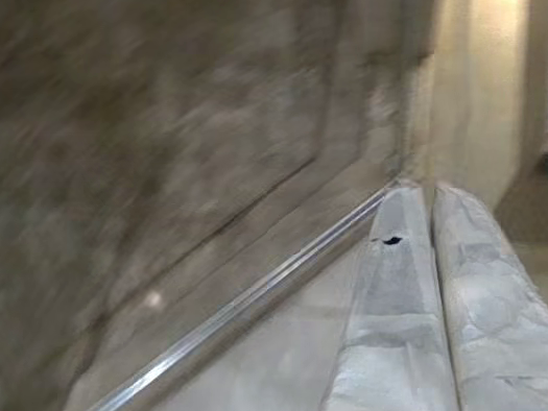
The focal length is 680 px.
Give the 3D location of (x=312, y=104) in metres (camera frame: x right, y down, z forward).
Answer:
(0.051, -0.126, 0.861)

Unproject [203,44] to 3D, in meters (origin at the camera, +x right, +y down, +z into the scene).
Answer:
(-0.088, -0.207, 0.904)

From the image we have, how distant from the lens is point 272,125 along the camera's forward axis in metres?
0.86

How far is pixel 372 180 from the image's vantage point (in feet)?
2.62

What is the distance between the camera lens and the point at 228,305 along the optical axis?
2.569 ft

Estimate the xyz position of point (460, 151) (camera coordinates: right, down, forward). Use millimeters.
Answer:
(234, -67, 828)

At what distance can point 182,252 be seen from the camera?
81.8 centimetres

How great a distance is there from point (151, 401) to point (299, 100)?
400 millimetres

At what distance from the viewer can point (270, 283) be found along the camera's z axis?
78.1 cm

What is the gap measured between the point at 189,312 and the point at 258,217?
0.14m

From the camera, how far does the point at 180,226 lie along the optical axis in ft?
2.71

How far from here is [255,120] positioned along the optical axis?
2.830ft

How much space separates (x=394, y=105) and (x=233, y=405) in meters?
0.40

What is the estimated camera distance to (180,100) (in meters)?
0.88

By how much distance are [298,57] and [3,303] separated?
18.17 inches

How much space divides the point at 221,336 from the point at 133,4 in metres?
0.46

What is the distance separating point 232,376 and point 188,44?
16.76 inches

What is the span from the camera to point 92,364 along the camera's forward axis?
2.610 ft
